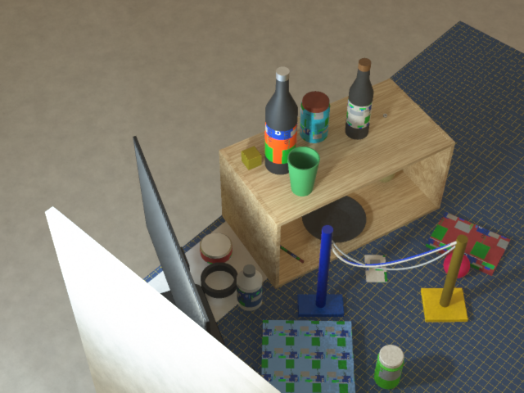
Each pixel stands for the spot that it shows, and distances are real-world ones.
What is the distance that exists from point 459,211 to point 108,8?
2.534 meters

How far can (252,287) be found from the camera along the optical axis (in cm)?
217.1

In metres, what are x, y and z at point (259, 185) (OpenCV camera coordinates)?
(-0.005, -0.027, 2.169)

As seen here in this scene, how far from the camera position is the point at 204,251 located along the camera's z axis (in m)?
2.317

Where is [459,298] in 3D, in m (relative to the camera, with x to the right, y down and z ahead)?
(0.496, 0.255, 2.251)

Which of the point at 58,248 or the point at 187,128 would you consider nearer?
the point at 58,248

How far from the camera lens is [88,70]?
4115 millimetres

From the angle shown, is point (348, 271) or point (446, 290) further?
point (348, 271)

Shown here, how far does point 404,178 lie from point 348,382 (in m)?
0.688

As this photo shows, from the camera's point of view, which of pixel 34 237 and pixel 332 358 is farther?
pixel 34 237

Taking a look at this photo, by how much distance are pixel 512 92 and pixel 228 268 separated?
1100 mm

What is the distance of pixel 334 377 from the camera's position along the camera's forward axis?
2074 mm

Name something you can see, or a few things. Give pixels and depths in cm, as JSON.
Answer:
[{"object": "card", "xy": [375, 273], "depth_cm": 231.9}, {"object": "can", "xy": [215, 248], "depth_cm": 232.4}]

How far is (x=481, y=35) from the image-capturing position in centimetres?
294.3

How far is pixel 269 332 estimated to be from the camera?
215.4cm

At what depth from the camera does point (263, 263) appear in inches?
90.18

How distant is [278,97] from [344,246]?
0.519 meters

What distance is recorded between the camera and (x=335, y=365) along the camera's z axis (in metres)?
2.095
